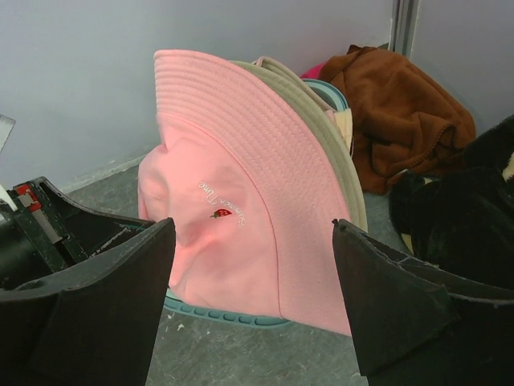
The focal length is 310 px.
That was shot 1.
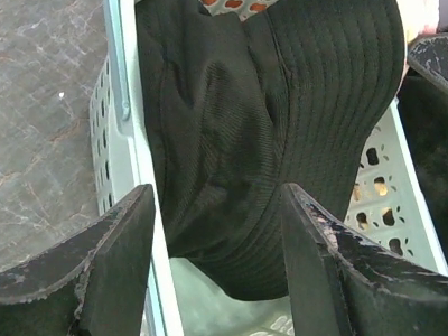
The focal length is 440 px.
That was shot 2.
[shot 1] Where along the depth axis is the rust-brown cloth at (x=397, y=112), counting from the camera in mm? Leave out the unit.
474

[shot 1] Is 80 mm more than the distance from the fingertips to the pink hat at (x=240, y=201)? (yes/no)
No

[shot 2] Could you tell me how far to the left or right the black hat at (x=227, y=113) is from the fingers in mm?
right: 5

